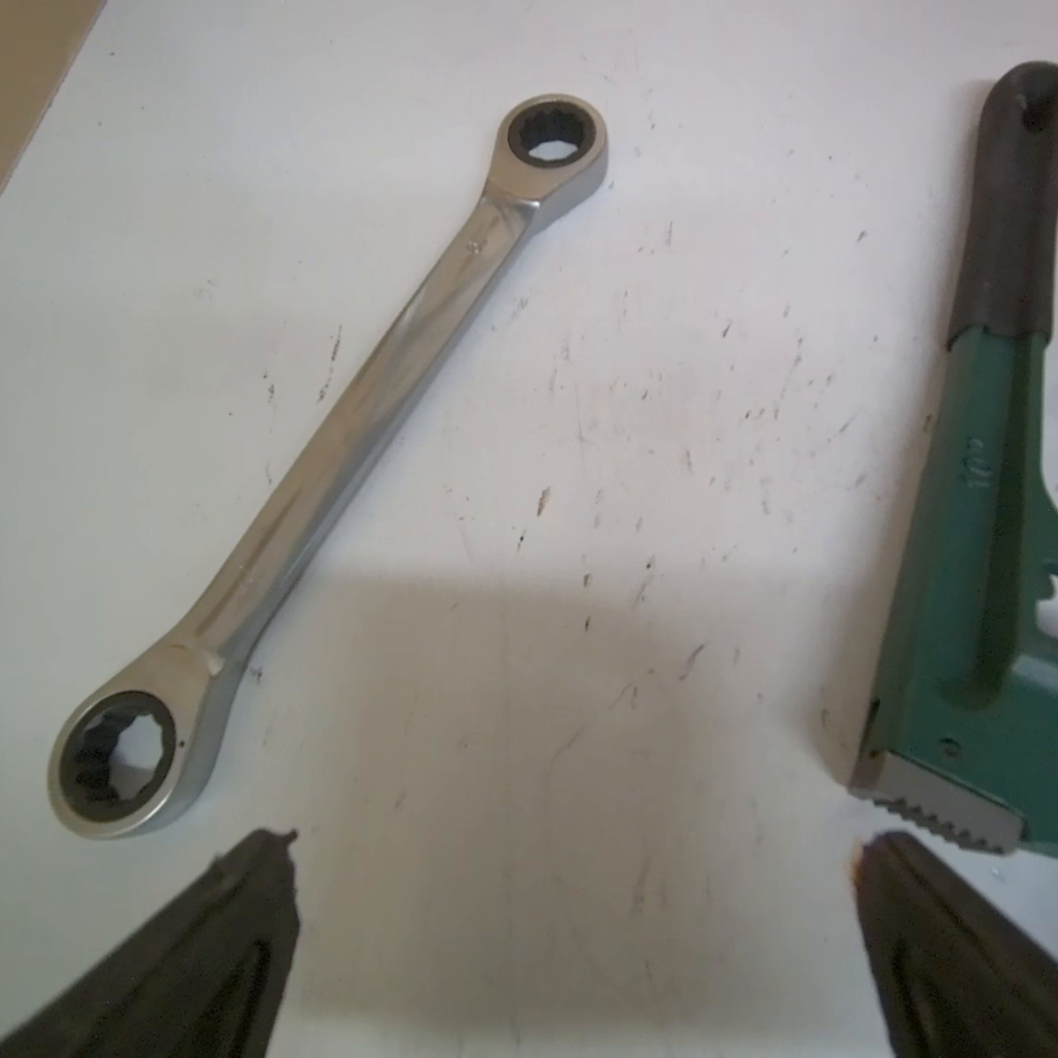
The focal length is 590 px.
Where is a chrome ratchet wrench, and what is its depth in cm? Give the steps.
Location: (332, 458)
Edge pixels: (76, 834), (601, 115)
Size in the image = √((601 - 76)² + (834 - 115)²) = 890 px
Physical size ≈ 23.4 cm
Distance = focal length × physical size / size in the image = 590 × 23.4 / 890 = 15.5 cm
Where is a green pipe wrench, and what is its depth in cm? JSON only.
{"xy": [1001, 549], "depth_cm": 13.5}
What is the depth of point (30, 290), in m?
0.20
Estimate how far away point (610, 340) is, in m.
0.18
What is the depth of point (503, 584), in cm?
15.6
